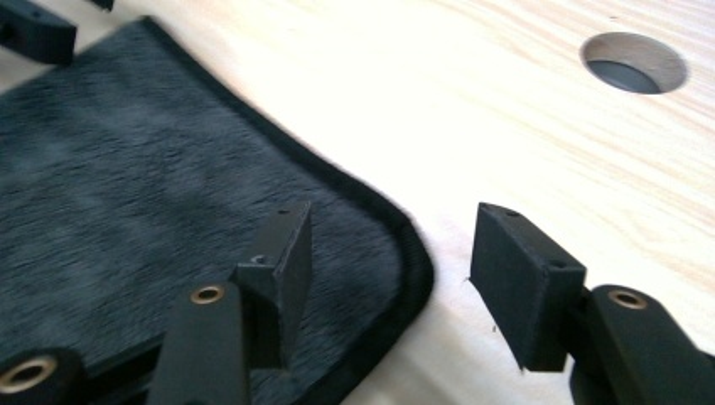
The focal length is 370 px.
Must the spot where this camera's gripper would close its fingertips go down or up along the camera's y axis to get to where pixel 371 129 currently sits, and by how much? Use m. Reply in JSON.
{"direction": "up", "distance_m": 0.041}

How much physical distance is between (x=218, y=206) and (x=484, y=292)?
0.103 m

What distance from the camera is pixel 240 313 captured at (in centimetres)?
6.2

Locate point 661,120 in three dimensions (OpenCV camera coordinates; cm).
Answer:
(14.0, -3.7, 16.7)

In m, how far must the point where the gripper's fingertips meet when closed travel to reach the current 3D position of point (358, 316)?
0.034

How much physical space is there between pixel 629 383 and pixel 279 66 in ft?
0.638

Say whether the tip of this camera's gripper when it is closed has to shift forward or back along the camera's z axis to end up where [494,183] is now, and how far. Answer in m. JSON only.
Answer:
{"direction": "forward", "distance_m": 0.041}

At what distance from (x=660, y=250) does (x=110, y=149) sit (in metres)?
0.223

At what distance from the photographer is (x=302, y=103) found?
7.17 inches

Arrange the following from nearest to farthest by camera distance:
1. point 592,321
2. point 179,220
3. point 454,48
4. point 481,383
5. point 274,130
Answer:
point 592,321
point 481,383
point 179,220
point 274,130
point 454,48

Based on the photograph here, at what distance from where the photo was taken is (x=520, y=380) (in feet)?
0.376

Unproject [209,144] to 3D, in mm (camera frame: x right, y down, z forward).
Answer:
(-63, -25, 158)

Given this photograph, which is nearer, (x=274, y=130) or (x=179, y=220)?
(x=179, y=220)

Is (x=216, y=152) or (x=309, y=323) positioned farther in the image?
(x=216, y=152)

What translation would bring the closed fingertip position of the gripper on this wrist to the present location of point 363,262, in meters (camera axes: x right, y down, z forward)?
(-0.007, 0.015, 0.019)

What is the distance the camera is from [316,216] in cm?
14.1

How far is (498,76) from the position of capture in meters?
0.187

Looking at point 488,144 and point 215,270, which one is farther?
point 488,144

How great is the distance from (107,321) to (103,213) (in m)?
0.043

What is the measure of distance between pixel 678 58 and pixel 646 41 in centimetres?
1.8

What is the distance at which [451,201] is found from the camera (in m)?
0.149

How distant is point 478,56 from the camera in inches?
7.69

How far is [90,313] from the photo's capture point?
0.405 feet

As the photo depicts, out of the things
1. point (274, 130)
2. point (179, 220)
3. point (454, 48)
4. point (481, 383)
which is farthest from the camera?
point (454, 48)

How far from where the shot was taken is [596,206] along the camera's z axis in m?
0.145

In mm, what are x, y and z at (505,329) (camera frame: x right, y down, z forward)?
(34, 29, 83)

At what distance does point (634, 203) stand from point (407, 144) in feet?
0.310
